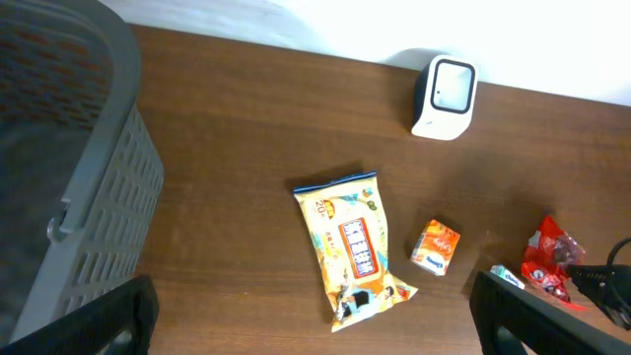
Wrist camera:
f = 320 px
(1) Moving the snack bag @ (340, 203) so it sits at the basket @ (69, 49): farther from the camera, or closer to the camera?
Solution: closer
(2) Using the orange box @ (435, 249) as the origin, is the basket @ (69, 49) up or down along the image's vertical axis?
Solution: up
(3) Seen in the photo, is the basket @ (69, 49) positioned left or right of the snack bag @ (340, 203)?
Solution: left
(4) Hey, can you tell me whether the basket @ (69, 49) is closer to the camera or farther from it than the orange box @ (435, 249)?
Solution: closer
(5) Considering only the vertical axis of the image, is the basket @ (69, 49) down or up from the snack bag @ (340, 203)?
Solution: up
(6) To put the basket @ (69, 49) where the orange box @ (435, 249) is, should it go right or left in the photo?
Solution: right
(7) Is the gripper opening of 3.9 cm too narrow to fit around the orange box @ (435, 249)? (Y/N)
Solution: Y
